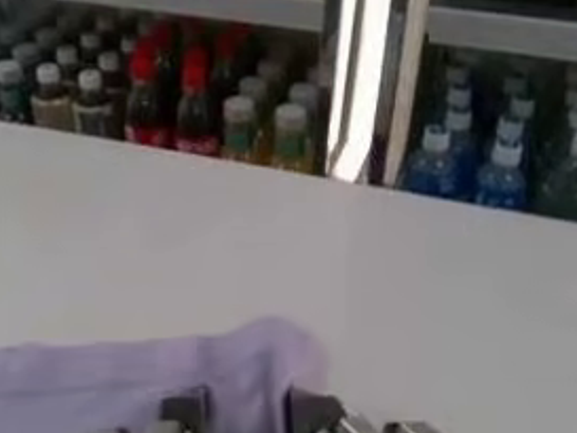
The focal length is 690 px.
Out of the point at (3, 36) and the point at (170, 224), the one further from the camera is the point at (3, 36).
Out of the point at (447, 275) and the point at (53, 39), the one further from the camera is the point at (53, 39).
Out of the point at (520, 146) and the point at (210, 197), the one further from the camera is the point at (520, 146).
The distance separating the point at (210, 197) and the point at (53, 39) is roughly 87.5cm.
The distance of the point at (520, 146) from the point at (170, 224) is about 65.3cm.
